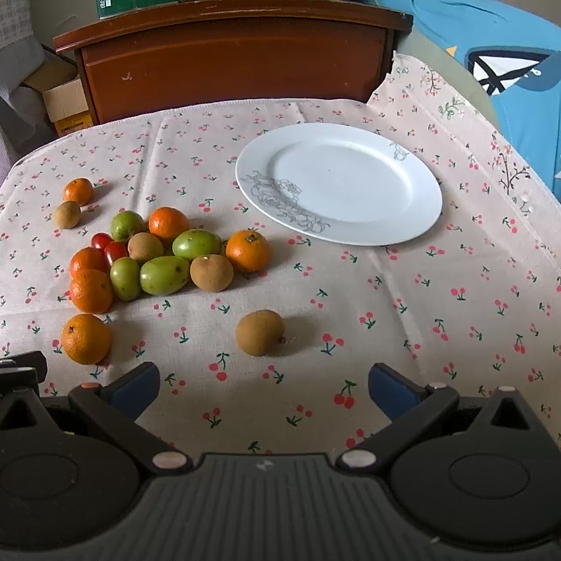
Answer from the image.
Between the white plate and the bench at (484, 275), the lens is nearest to the bench.
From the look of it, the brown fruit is seven inches from the camera.
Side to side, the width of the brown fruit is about one inch.
